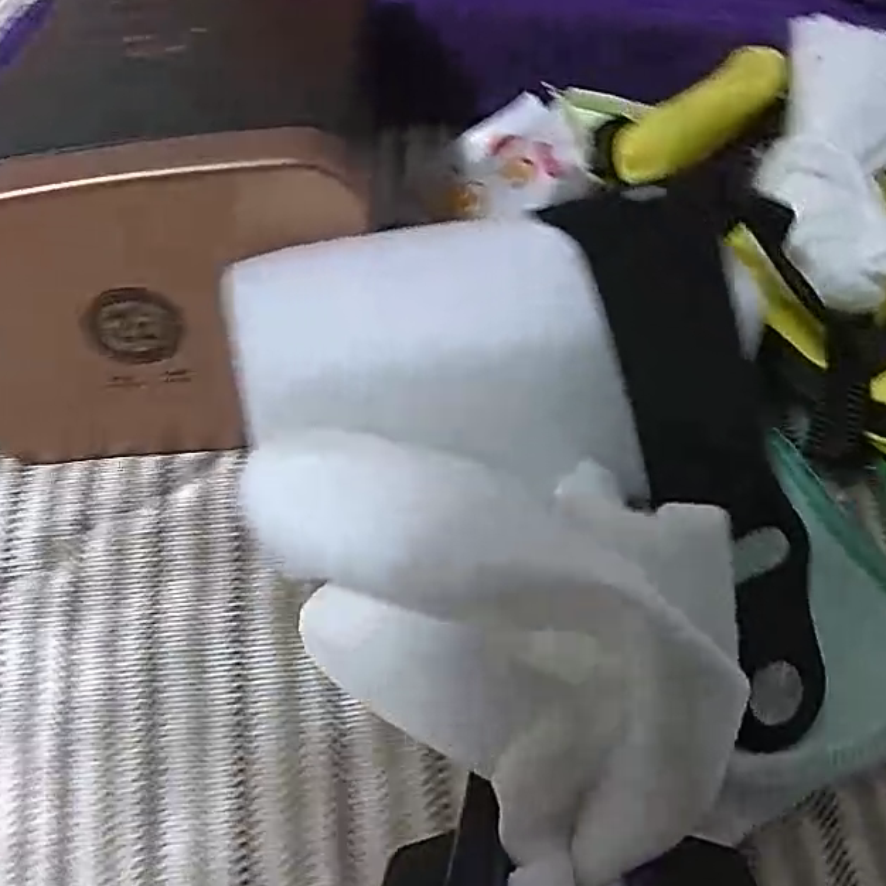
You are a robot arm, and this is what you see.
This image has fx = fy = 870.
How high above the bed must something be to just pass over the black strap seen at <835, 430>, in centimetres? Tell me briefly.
It reaches 3.5 cm.
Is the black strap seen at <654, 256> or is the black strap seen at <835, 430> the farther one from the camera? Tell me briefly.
Looks like the black strap seen at <835, 430>.
